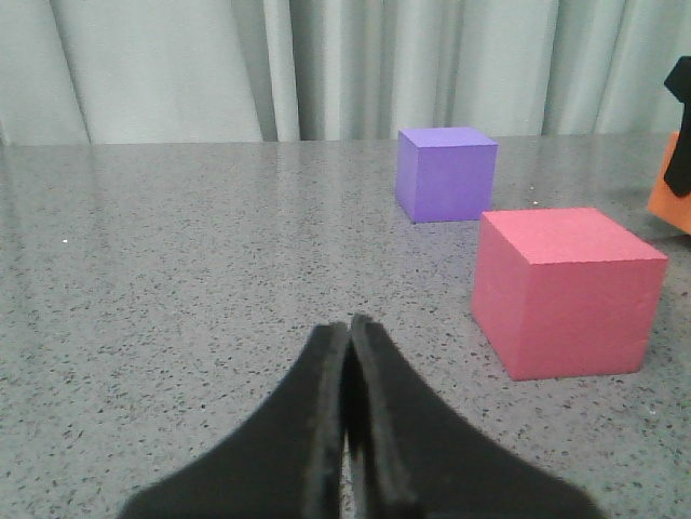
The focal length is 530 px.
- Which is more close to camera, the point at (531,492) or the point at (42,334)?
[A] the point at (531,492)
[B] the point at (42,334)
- A
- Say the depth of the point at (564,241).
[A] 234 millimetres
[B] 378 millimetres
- A
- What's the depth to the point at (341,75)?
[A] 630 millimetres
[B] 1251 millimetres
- A
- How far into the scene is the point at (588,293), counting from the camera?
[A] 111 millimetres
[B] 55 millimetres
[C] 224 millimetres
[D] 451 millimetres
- C
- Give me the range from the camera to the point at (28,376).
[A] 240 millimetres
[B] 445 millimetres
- A
